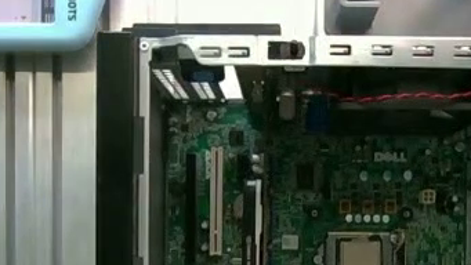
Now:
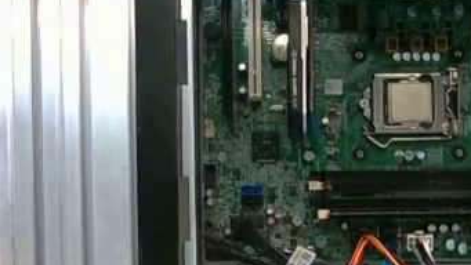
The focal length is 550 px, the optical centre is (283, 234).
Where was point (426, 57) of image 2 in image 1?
[376, 219]
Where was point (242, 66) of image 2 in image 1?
[204, 225]
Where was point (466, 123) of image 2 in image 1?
out of view
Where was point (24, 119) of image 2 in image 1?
out of view
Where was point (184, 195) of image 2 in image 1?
out of view
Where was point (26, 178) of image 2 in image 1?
out of view
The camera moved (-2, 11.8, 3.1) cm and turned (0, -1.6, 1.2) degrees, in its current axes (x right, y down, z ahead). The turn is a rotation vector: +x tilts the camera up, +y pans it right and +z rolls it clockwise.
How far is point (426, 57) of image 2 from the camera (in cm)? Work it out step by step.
Match in image 1: (376, 219)
Lens distortion: small
Without the rotation = (376, 219) rotated by (0, 1.6, -1.2) degrees = (392, 217)
Shift in y = 217 − 57 = 160 px
Pixels from centre = 217 − 234 = -17 px
Depth = (focal length × move down − pixels from centre × move ahead) / shift = (550 × 11.8 − (-17) × 3.1) / 160 = (6490 − (-52.7)) / 160 = 6542.7 / 160 = 40.9 cm
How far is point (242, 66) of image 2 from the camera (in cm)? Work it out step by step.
Match in image 1: (204, 225)
Lens distortion: small
Without the rotation = (204, 225) rotated by (0, 1.6, -1.2) degrees = (219, 227)
Shift in y = 227 − 66 = 161 px
Pixels from centre = 227 − 234 = -7 px
Depth = (focal length × move down − pixels from centre × move ahead) / shift = (550 × 11.8 − (-7) × 3.1) / 161 = (6490 − (-21.7)) / 161 = 6511.7 / 161 = 40.4 cm
